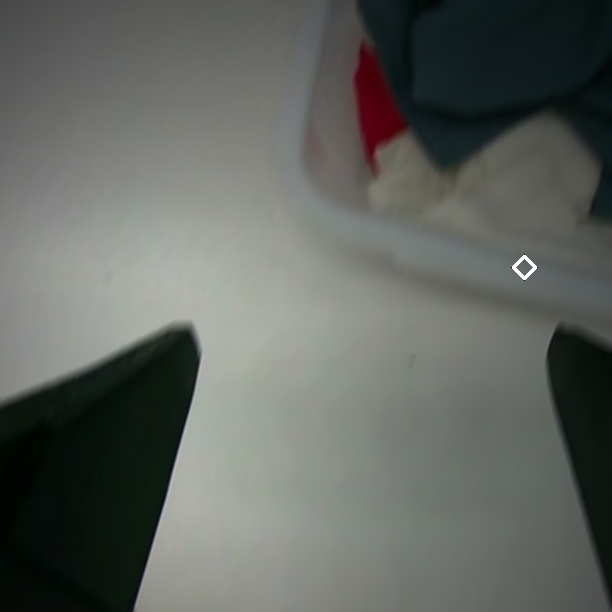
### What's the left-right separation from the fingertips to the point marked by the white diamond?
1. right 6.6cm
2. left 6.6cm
1

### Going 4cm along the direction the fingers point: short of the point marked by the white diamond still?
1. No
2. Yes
2

